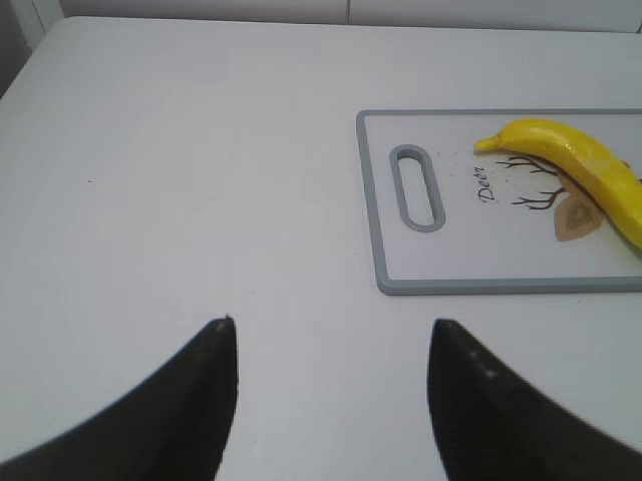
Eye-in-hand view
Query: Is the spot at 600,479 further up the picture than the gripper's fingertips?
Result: No.
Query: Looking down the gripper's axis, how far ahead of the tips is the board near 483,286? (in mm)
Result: Something like 254 millimeters.
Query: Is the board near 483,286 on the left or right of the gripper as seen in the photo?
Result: It's right for the board near 483,286.
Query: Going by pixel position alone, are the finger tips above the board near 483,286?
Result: No.
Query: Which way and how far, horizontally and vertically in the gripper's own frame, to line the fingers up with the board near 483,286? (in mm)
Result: Move 124 millimeters right and 111 millimeters down.
